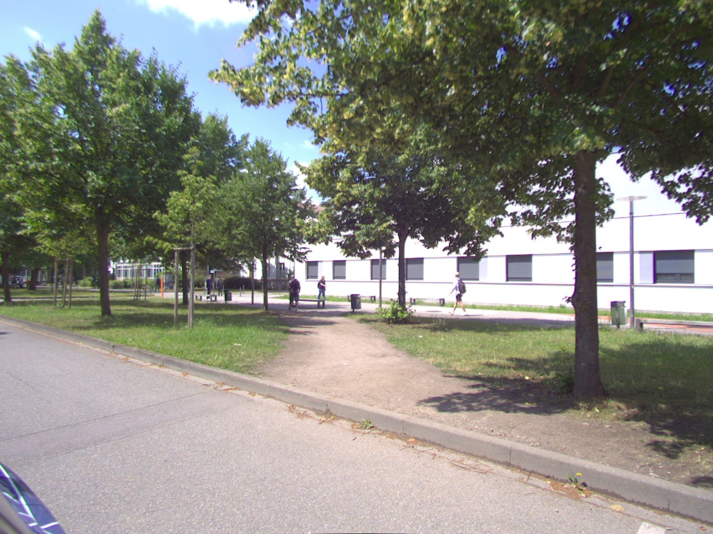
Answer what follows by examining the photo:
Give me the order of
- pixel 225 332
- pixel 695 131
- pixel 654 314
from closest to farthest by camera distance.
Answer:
pixel 695 131
pixel 225 332
pixel 654 314

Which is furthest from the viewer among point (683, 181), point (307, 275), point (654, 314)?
point (307, 275)

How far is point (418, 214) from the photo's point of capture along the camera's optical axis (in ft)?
39.8

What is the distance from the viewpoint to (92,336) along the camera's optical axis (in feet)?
32.5

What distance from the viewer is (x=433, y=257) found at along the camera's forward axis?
28.4m

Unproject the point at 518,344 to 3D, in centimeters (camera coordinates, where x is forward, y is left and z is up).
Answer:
(933, -342, -160)

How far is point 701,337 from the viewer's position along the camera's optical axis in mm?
10439

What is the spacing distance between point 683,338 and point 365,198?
26.4 ft

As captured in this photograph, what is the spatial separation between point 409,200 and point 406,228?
3.37 feet

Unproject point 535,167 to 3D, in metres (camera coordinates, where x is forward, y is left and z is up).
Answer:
(6.31, -2.58, 1.38)

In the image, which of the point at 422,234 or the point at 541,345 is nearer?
the point at 541,345

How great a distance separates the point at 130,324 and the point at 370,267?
21.3 metres

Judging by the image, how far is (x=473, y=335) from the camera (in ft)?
35.8

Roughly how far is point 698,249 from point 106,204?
75.5 ft

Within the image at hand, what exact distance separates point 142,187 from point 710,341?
46.3 feet

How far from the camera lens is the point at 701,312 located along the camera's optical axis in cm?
1830

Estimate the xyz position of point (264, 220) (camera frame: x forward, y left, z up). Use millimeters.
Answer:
(18827, 3846, 1932)

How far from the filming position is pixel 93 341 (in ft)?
31.0

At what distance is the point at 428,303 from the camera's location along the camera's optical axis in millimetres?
28150

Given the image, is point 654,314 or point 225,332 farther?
point 654,314

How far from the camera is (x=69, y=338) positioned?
10.5 metres

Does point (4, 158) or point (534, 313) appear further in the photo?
point (534, 313)

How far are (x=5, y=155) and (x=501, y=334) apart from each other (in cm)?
1321
